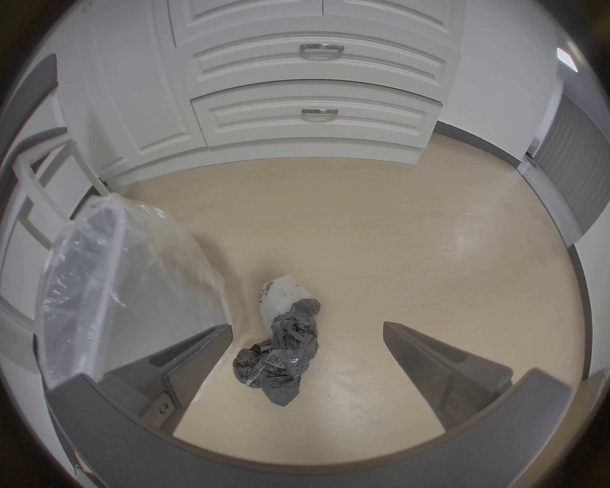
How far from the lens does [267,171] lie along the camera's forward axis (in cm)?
52.4

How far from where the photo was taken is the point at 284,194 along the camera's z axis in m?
0.45

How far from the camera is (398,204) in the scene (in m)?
0.43

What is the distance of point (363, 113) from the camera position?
1.321 feet

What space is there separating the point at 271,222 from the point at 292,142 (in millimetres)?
321

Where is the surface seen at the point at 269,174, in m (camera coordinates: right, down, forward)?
(-0.116, -0.229, 0.511)

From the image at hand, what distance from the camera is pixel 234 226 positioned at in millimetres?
397

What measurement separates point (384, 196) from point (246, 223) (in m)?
0.39

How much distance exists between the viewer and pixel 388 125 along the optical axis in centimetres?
42.3

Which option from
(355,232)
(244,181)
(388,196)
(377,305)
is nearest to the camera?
(377,305)

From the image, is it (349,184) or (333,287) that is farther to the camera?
(349,184)

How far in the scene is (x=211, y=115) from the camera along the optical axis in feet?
1.31

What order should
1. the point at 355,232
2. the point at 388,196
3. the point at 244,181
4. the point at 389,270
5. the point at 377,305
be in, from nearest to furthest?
the point at 377,305 → the point at 389,270 → the point at 355,232 → the point at 388,196 → the point at 244,181

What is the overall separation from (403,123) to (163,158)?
926 millimetres

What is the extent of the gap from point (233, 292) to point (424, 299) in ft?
1.28

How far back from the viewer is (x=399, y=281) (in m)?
0.31

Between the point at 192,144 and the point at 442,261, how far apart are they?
870mm

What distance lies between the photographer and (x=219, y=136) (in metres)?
0.47

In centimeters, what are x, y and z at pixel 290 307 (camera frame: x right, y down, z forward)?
(-1.9, 8.6, 21.4)

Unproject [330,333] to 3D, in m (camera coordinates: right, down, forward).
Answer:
(0.044, 0.153, 0.262)

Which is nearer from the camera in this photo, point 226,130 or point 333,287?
point 333,287

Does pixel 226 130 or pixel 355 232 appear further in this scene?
pixel 226 130

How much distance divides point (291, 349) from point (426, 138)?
28.15 inches
